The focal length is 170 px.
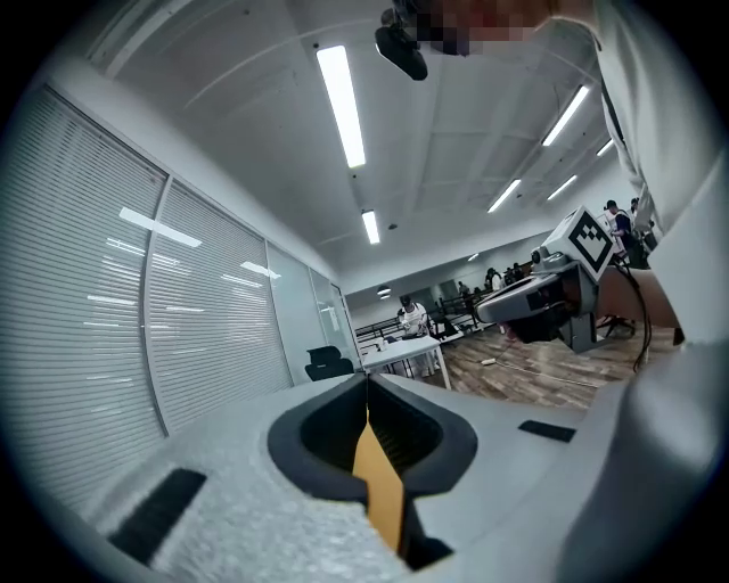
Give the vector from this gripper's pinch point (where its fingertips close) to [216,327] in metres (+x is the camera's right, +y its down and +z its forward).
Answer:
(-0.922, 0.173, 0.749)

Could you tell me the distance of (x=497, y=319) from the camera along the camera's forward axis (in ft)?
0.577

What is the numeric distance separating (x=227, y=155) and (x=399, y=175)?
9.416 ft

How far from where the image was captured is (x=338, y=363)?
4.938 feet

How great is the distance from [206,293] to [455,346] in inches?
175.41

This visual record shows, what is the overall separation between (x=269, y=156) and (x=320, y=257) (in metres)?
2.168

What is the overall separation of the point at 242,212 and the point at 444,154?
11.433 ft

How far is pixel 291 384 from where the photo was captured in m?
1.394

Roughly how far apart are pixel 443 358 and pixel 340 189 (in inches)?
156.21

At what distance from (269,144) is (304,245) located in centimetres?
167.7

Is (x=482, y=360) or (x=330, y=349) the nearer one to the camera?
(x=330, y=349)

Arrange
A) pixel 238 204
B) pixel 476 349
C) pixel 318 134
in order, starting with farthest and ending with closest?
pixel 476 349
pixel 318 134
pixel 238 204

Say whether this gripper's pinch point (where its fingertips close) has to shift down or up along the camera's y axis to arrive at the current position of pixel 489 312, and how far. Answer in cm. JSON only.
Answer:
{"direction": "up", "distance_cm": 2.7}

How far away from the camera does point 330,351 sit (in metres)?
1.530

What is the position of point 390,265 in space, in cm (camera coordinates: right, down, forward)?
(71.0, -70.4, 475.9)

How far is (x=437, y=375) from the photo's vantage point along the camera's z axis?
2635 millimetres

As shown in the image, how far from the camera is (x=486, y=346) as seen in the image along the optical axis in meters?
2.929

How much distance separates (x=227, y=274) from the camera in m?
1.055

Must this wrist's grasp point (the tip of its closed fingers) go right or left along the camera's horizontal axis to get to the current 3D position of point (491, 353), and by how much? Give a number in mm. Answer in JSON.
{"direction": "right", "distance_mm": 2238}

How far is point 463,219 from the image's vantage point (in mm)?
4499

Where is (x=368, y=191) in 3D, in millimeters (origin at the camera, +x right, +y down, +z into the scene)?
(74, -2016, 3207)

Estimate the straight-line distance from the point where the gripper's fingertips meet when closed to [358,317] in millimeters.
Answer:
5392

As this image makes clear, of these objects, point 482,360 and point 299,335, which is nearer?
point 299,335

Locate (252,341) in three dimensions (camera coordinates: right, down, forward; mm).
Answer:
(-846, 378, 1132)

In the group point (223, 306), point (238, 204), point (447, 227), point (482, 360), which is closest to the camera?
point (223, 306)

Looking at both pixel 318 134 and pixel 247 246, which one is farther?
pixel 318 134

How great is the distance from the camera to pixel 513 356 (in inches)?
81.03
